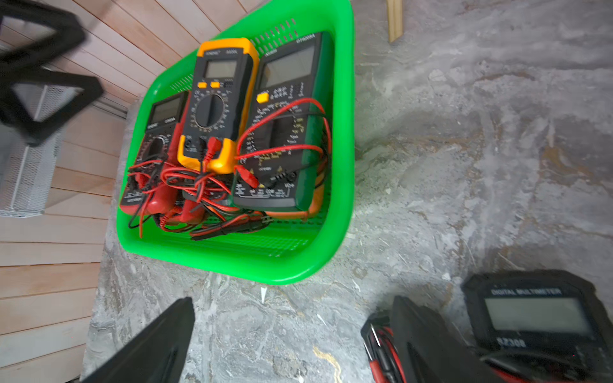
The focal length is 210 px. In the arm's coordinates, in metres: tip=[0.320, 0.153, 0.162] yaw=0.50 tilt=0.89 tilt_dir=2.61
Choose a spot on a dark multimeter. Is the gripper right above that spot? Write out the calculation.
Dark multimeter: at (294, 72)
Spot straight below the gripper: (375, 278)
Gap right in the picture ~ -0.039 m
Gap up in the picture ~ 0.182 m
Picture right, in the arm's axes = (cos(yaw), sin(yaw)) = (cos(0.50), sin(0.50)) = (0.878, 0.479)
Picture up, in the arm's axes = (-sin(yaw), cos(yaw)) = (-0.479, 0.878)
Move = gap right * picture right + gap up * picture up = -0.039 * (0.878, 0.479) + 0.182 * (-0.479, 0.878) = (-0.121, 0.141) m
Goal = tip + move = (0.320, 0.153) + (-0.121, 0.141) = (0.199, 0.294) m
Distance to move = sqrt((-0.121)**2 + 0.141**2) = 0.186 m
Lined up (within 0.02 m)? 0.186 >= 0.02, so no
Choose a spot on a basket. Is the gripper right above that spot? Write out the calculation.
Basket: at (275, 256)
Spot straight below the gripper: (375, 278)
Gap right in the picture ~ -0.061 m
Gap up in the picture ~ 0.021 m
Picture right, in the arm's axes = (cos(yaw), sin(yaw)) = (cos(0.50), sin(0.50)) = (0.878, 0.479)
Picture up, in the arm's axes = (-sin(yaw), cos(yaw)) = (-0.479, 0.878)
Move = gap right * picture right + gap up * picture up = -0.061 * (0.878, 0.479) + 0.021 * (-0.479, 0.878) = (-0.064, -0.011) m
Goal = tip + move = (0.320, 0.153) + (-0.064, -0.011) = (0.256, 0.142) m
Distance to move = sqrt((-0.064)**2 + (-0.011)**2) = 0.065 m
Lined up (within 0.02 m)? 0.065 >= 0.02, so no
